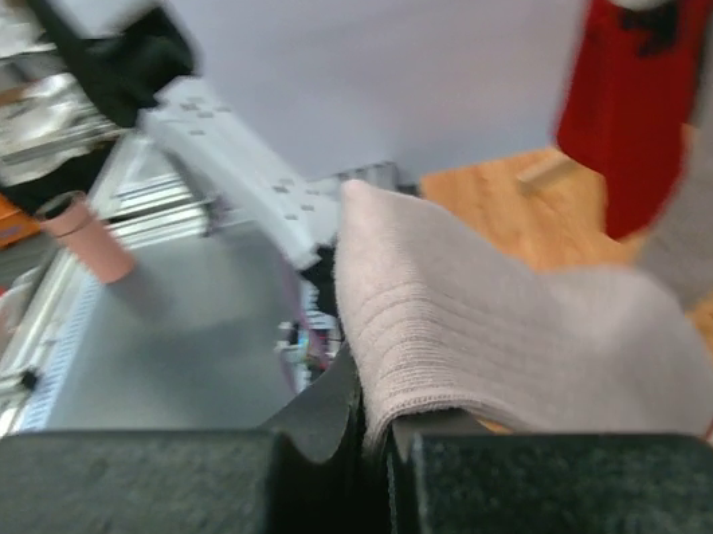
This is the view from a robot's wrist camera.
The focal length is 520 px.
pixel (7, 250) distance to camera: 2835 mm.
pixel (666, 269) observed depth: 296 mm.
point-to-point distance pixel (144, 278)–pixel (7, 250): 2556 mm.
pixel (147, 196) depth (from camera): 965 mm.
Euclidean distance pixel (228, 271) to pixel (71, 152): 797 mm.
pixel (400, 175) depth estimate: 822 mm.
